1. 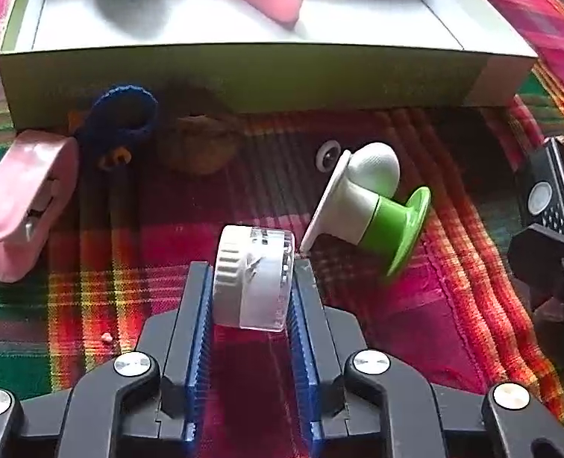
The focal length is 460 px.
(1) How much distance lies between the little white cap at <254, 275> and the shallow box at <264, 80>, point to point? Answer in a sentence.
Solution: The straight-line distance between the little white cap at <254, 275> and the shallow box at <264, 80> is 3.3 inches.
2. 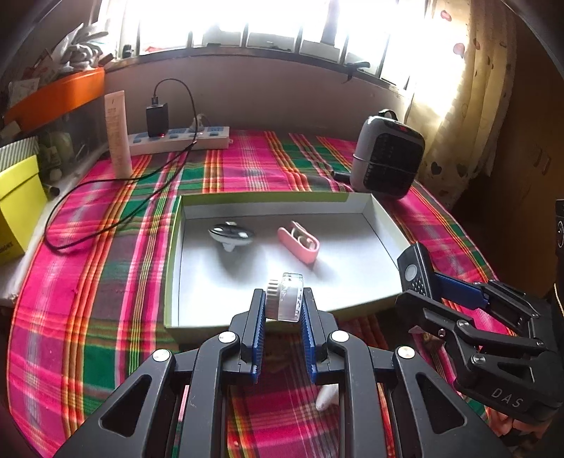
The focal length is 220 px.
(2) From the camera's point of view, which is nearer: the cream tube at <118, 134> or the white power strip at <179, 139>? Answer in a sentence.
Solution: From the camera's viewpoint, the closer of the cream tube at <118, 134> and the white power strip at <179, 139> is the cream tube.
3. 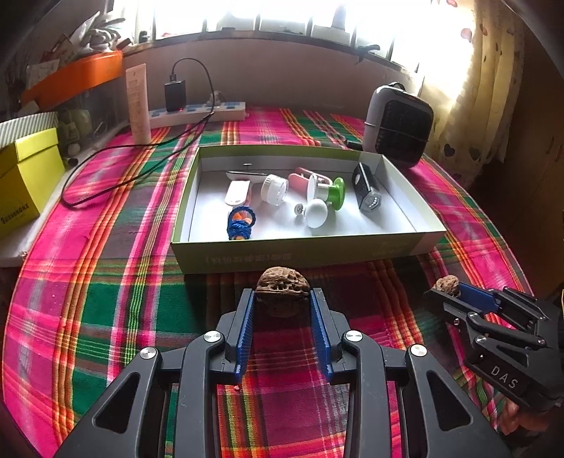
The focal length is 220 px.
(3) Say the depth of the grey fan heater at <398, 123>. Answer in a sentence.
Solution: The depth at the grey fan heater at <398, 123> is 10.5 inches.
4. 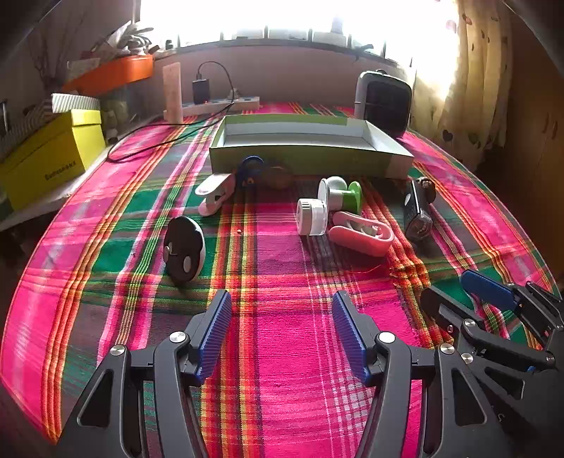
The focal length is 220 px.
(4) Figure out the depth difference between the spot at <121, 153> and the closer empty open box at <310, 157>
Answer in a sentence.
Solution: The spot at <121, 153> is farther from the camera than the empty open box at <310, 157> by 3.3 inches.
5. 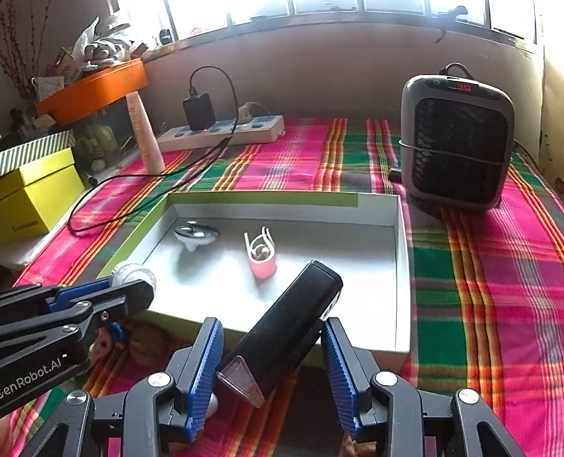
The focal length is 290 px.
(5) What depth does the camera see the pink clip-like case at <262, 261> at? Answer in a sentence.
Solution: The picture puts the pink clip-like case at <262, 261> at a depth of 8.6 inches.
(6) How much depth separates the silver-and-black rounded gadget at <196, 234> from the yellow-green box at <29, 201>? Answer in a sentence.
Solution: Relative to the silver-and-black rounded gadget at <196, 234>, the yellow-green box at <29, 201> is further back by 3.1 inches.
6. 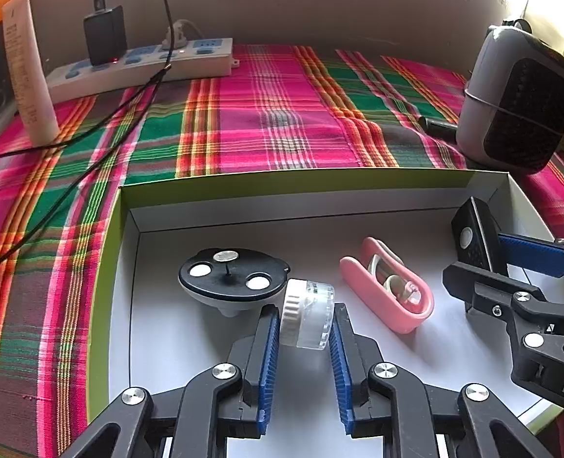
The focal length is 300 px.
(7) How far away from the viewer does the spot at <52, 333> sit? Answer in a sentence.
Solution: Relative to the camera, the spot at <52, 333> sits at a depth of 4.4 inches.
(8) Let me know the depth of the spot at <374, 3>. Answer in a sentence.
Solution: The distance between the camera and the spot at <374, 3> comes out to 14.7 inches.
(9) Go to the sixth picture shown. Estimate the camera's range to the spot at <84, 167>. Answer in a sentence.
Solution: The camera is separated from the spot at <84, 167> by 7.4 inches.
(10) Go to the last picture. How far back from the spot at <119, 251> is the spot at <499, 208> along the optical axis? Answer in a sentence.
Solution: The distance from the camera to the spot at <499, 208> minus the distance to the spot at <119, 251> comes out to 2.0 inches.
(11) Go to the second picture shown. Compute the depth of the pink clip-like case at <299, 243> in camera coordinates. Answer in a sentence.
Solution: The z-distance from the camera to the pink clip-like case at <299, 243> is 8.4 inches.
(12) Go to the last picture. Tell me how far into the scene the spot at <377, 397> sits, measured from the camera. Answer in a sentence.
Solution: Measured from the camera, the spot at <377, 397> is 2.7 inches away.
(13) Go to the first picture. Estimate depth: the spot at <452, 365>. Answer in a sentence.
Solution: The depth of the spot at <452, 365> is 5.4 inches.
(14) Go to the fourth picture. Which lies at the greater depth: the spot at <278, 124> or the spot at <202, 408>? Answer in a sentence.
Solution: Ranking the spot at <278, 124> and the spot at <202, 408> by depth, the farther comes out as the spot at <278, 124>.
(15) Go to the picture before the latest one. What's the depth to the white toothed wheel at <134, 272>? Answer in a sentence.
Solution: Measured from the camera, the white toothed wheel at <134, 272> is 5.9 inches away.
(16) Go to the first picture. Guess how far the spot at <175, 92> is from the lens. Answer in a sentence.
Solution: The z-distance from the camera to the spot at <175, 92> is 5.9 inches.
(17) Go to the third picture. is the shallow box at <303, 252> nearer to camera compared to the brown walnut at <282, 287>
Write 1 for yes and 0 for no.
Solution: 0
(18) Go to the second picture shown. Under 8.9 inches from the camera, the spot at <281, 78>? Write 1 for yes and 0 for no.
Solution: 0
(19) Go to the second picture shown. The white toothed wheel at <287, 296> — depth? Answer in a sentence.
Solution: The depth at the white toothed wheel at <287, 296> is 4.2 inches.
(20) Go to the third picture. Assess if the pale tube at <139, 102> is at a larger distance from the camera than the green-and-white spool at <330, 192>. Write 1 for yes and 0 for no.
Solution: 1
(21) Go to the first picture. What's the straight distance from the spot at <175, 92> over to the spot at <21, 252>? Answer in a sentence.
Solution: Between the spot at <175, 92> and the spot at <21, 252>, the distance is 2.9 inches.
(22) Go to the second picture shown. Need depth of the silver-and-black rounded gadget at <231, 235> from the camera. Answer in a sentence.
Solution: Seen from the camera, the silver-and-black rounded gadget at <231, 235> lies at a depth of 7.9 inches.
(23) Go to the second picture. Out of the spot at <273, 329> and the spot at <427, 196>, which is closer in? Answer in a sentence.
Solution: Comparing how far the spot at <273, 329> and the spot at <427, 196> are from the camera, the nearer is the spot at <273, 329>.
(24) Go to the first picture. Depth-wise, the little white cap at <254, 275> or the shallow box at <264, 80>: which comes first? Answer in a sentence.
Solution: Of the little white cap at <254, 275> and the shallow box at <264, 80>, the shallower in depth is the little white cap.
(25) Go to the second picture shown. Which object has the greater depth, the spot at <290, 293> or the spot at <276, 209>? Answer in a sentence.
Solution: When the spot at <290, 293> and the spot at <276, 209> are compared by camera distance, the farther is the spot at <276, 209>.
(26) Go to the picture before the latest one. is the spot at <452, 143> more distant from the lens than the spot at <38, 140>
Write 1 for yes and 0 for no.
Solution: 0
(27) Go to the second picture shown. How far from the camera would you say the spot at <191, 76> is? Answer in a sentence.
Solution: The spot at <191, 76> appears at a camera distance of 15.1 inches.
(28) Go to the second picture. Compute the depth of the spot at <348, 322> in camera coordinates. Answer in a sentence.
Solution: From the lens, the spot at <348, 322> is about 7.0 inches away.
